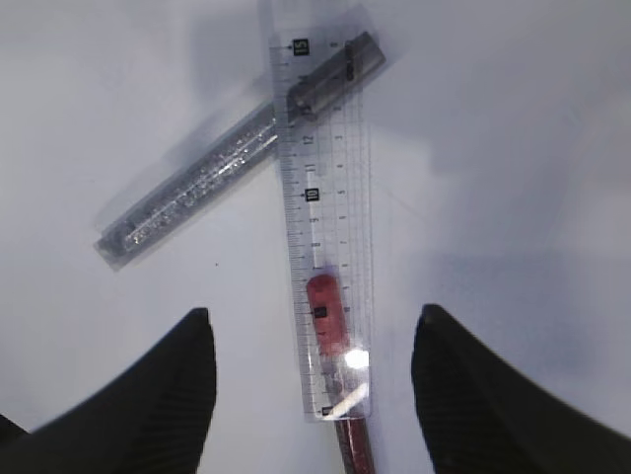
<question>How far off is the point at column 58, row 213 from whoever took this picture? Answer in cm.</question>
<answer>19.1</answer>
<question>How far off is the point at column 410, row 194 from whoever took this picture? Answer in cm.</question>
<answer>18.7</answer>
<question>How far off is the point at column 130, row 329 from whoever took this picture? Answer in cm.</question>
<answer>21.2</answer>
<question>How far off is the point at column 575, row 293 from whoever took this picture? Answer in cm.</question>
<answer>20.4</answer>
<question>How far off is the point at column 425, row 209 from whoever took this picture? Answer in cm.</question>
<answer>19.0</answer>
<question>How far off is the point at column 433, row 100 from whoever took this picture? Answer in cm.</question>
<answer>17.4</answer>
